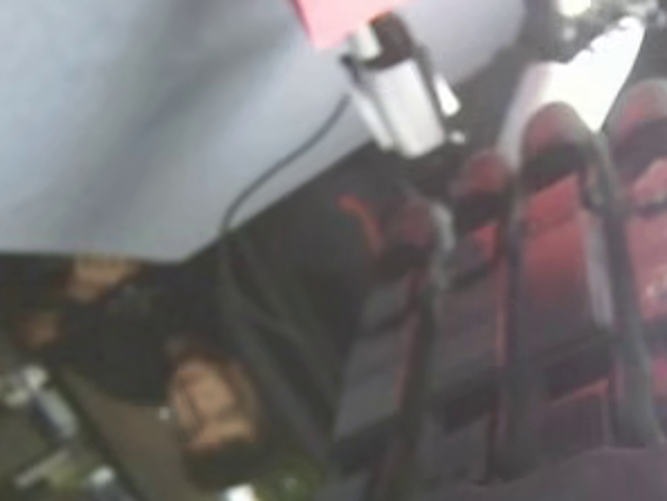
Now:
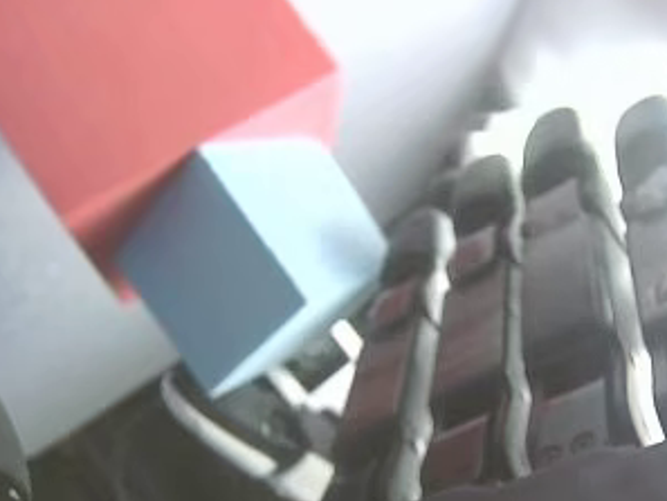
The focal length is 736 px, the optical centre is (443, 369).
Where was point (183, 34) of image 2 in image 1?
out of view
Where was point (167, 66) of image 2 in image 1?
out of view
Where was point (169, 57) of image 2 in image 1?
out of view
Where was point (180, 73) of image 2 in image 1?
out of view
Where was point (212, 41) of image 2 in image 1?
out of view
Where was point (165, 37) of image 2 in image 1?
out of view
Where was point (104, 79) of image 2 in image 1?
out of view
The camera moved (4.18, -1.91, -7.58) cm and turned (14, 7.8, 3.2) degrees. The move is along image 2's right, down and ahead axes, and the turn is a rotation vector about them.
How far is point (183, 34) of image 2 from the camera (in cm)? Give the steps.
Match in image 1: out of view, so can't triangulate
Depth ≈ 24.1 cm
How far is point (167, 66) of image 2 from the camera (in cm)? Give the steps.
Match in image 1: out of view, so can't triangulate
Depth ≈ 23.8 cm
